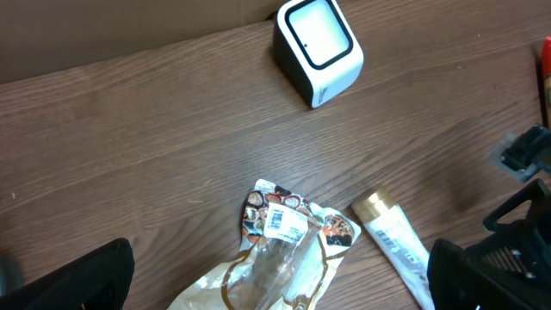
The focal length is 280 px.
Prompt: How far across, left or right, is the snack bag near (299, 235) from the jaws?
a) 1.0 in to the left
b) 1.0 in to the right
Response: b

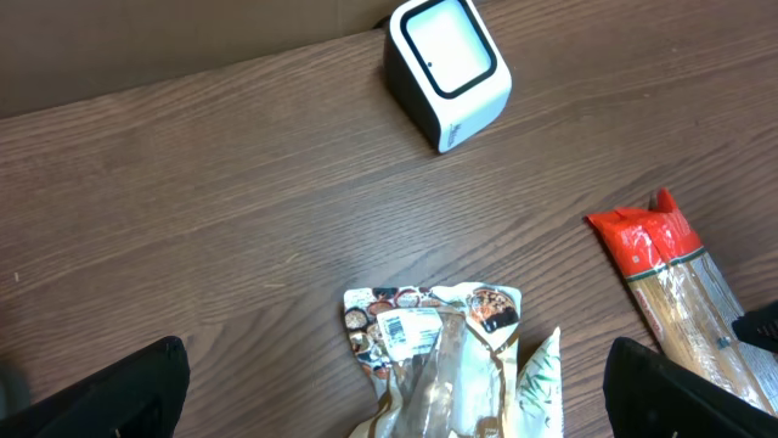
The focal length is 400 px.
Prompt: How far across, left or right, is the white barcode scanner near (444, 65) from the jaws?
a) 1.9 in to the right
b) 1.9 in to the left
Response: a

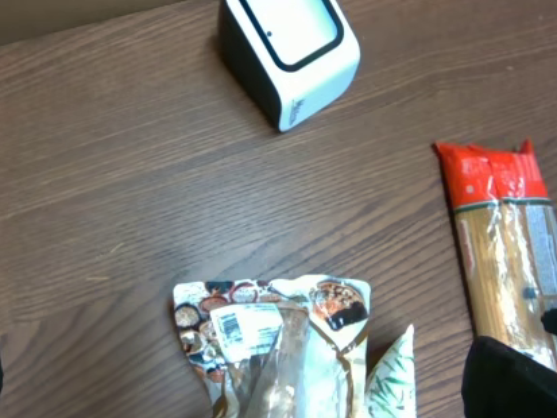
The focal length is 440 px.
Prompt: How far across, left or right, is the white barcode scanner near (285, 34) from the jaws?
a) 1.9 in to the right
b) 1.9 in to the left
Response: a

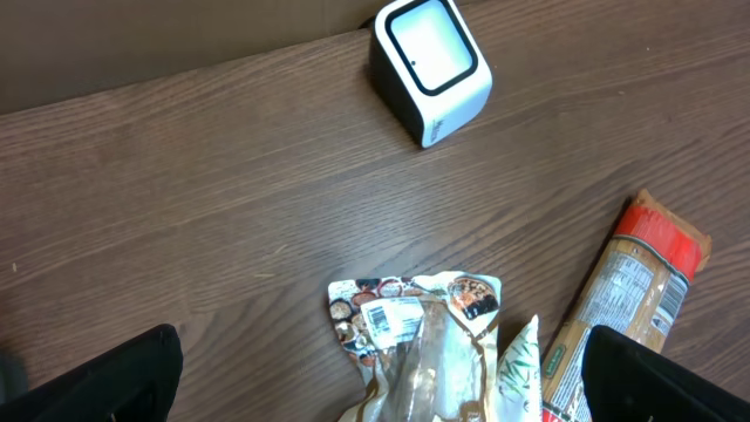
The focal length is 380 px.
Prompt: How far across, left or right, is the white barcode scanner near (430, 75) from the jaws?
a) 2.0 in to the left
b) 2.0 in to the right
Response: b

